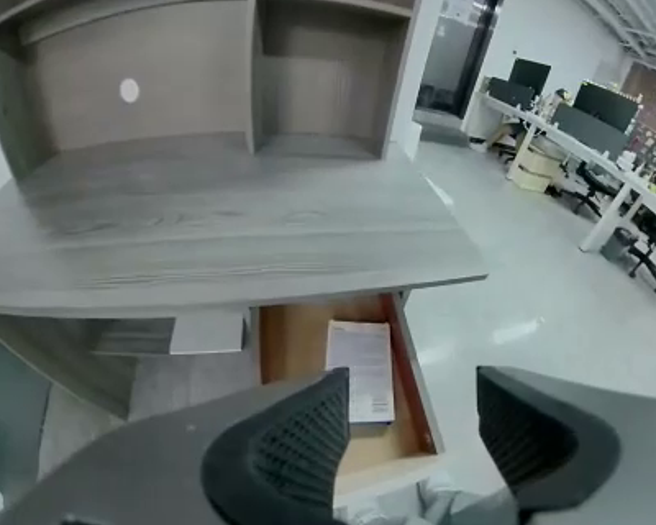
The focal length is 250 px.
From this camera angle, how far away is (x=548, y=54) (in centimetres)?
189.8

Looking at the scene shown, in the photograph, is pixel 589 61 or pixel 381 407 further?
pixel 589 61

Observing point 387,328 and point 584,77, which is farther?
point 584,77

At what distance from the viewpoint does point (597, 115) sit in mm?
1054

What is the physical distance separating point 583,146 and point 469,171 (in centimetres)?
121.1

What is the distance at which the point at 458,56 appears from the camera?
234.8 cm

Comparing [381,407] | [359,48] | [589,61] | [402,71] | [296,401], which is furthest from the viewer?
[589,61]

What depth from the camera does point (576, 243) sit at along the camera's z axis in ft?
4.87

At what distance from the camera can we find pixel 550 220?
1.71 m

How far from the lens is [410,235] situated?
30.6cm

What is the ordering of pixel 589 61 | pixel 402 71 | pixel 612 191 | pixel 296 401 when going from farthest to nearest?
1. pixel 589 61
2. pixel 612 191
3. pixel 402 71
4. pixel 296 401

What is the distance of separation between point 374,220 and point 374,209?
29 mm

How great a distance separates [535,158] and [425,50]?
2.53 metres

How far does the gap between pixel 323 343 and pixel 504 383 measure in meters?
0.33

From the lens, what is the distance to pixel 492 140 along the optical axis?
2.78 metres

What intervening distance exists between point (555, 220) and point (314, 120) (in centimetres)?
252.8

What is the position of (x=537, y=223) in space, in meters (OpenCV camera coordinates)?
(1.826, -0.337, 1.652)

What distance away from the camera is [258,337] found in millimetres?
316

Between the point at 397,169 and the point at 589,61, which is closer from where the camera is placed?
the point at 397,169

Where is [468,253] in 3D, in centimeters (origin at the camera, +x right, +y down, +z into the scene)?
(18.0, -1.0, 28.5)

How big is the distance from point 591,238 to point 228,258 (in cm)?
253.1

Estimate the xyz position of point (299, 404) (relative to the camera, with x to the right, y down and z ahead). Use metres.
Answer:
(-0.011, 0.043, 0.073)

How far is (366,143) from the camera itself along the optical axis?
53.0cm
